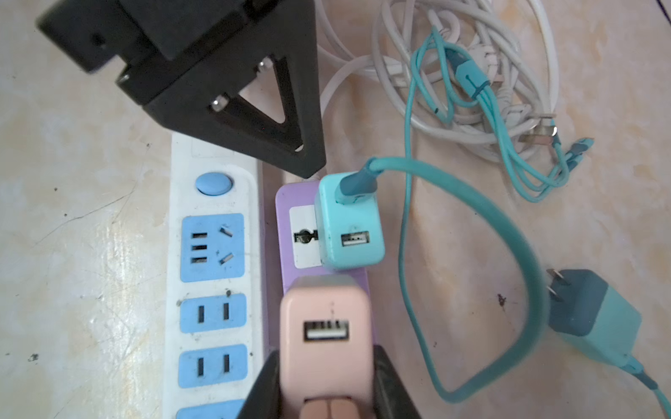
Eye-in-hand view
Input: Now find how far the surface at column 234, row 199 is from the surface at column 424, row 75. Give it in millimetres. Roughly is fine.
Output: 144 mm
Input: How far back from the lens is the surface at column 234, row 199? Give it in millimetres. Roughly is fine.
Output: 165 mm
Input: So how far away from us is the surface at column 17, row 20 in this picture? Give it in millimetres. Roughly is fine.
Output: 192 mm
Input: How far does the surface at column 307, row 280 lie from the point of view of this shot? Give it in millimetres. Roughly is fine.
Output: 88 mm
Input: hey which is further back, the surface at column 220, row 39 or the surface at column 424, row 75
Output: The surface at column 424, row 75
